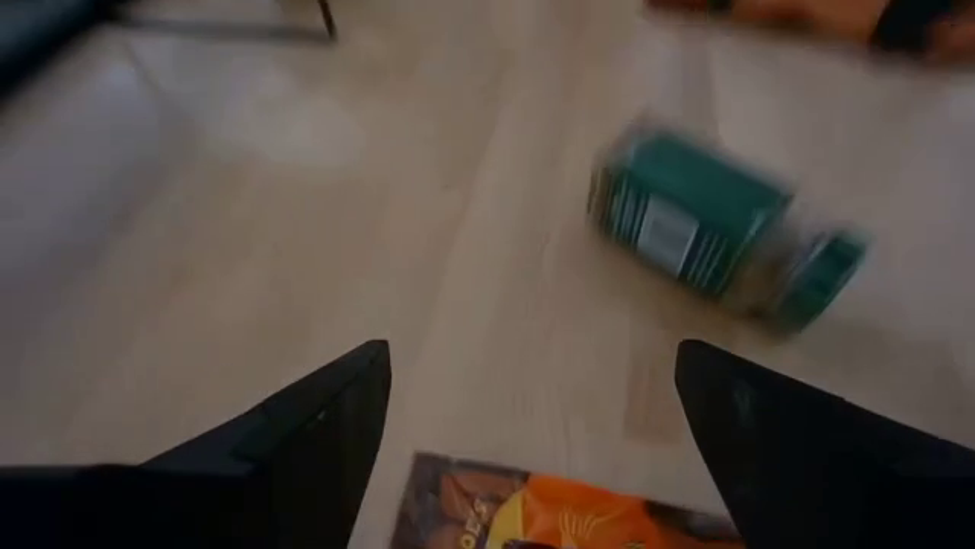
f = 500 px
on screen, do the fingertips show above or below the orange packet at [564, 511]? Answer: above
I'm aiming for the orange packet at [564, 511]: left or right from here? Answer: right
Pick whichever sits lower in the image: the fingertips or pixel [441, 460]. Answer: pixel [441, 460]
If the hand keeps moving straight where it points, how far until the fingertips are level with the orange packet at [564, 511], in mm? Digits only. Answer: 28
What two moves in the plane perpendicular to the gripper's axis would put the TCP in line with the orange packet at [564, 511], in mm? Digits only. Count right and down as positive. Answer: (14, 70)
